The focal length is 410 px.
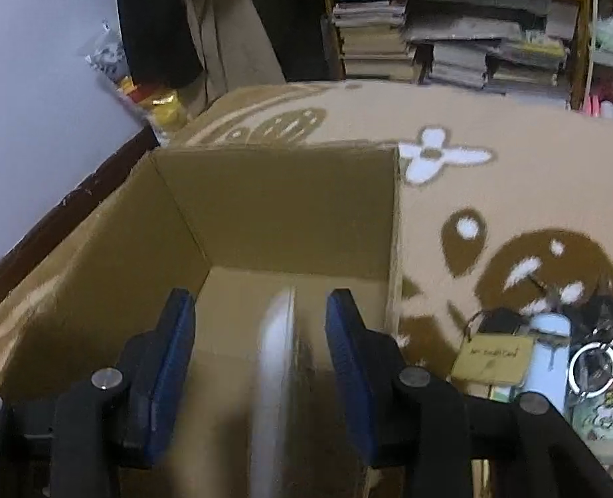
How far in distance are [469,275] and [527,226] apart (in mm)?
68

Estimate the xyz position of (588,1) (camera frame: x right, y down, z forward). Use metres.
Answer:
(0.685, -0.532, 0.654)

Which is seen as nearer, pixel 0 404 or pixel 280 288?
pixel 0 404

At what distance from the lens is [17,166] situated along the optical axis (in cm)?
89.6

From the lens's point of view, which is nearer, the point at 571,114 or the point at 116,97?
the point at 571,114

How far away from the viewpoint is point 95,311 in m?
0.190

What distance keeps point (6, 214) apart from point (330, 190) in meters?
1.085

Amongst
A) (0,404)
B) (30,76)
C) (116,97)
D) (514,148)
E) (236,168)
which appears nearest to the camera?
(0,404)

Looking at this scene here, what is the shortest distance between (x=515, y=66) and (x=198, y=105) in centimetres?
88.0

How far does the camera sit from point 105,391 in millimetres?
72

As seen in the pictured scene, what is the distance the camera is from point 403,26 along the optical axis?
3.022 feet

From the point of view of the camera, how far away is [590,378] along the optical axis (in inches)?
7.00

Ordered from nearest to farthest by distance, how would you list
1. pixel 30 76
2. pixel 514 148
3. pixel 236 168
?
pixel 236 168, pixel 514 148, pixel 30 76

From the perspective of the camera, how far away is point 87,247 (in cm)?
18.1

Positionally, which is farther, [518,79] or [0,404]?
[518,79]

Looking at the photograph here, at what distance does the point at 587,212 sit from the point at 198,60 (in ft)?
3.255

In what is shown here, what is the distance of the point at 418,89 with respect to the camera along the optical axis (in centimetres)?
45.3

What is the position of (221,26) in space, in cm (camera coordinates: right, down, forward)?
(-21.5, -58.1, 94.7)

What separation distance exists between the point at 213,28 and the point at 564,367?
1071 mm

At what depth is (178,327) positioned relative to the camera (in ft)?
0.324

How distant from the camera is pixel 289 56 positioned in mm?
1067

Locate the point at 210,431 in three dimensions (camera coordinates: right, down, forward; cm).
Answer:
(-5.3, 10.8, 21.8)

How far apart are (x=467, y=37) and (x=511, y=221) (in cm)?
82.1
